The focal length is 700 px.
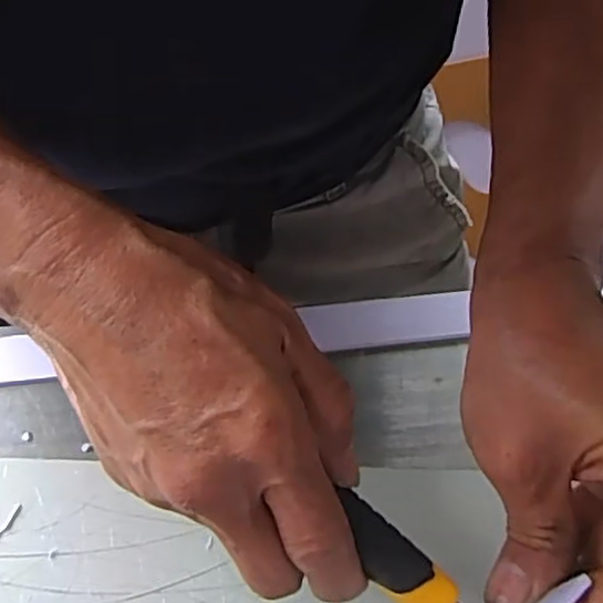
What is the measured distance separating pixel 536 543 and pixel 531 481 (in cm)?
2.5

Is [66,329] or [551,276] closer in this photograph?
[66,329]

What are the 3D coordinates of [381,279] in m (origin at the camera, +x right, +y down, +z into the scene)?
(0.051, -0.017, 0.479)

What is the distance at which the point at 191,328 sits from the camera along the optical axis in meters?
0.21

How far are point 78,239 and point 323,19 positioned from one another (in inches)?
5.27

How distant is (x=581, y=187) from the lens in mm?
269

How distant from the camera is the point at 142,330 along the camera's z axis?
21.1 centimetres

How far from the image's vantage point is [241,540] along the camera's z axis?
0.23 metres

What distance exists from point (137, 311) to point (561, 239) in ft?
0.51

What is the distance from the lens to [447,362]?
14.81 inches

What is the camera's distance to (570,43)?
0.27m

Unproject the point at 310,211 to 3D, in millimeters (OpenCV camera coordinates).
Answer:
(3, -56, 429)

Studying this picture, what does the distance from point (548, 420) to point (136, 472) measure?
13.4cm

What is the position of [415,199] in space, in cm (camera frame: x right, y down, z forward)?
(7.1, -6.8, 46.1)

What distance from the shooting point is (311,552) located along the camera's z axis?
0.23m

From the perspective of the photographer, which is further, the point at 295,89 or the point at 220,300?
the point at 295,89

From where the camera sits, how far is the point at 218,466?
0.696 feet

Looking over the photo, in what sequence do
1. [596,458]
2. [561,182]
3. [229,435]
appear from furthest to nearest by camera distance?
[561,182], [596,458], [229,435]

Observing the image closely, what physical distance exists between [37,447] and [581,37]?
11.52 inches

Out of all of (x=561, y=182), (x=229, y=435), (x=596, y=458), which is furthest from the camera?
(x=561, y=182)

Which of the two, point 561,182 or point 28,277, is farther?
point 561,182

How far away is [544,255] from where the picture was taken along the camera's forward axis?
0.870ft

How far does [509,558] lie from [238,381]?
0.407ft
